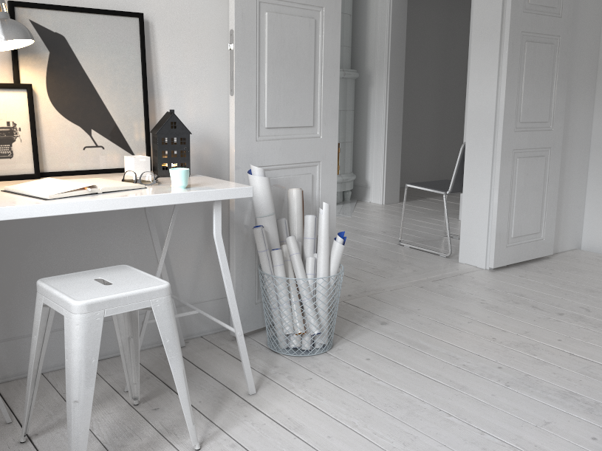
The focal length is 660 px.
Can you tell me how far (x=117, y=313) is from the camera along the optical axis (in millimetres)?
1832

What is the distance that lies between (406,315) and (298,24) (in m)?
1.51

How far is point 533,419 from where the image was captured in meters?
2.26

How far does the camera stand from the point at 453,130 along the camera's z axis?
8374 mm

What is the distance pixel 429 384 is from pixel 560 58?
106 inches

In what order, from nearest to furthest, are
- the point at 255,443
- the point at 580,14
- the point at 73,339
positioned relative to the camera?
the point at 73,339 → the point at 255,443 → the point at 580,14

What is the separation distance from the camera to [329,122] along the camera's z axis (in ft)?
10.4

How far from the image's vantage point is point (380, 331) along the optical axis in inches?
122

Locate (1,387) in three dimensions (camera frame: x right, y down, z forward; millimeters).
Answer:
(-1112, 599, 2449)

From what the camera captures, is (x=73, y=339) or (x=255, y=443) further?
(x=255, y=443)

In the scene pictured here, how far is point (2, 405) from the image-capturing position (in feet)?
7.10

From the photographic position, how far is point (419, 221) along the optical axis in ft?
19.2

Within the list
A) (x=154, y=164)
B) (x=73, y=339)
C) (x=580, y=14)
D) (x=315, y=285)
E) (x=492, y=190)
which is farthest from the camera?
(x=580, y=14)

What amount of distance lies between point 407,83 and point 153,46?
18.1 feet

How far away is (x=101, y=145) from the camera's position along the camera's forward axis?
249 cm

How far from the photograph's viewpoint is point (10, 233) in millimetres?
2424

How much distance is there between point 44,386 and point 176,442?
2.23ft

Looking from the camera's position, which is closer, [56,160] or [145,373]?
[56,160]

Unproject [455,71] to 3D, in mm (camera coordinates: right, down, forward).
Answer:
(1947, -1938, 8208)

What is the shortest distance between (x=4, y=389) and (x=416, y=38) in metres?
6.48

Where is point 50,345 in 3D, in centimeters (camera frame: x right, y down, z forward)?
(-98, 47, 259)

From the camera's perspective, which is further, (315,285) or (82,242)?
(315,285)

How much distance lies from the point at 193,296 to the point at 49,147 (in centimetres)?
93
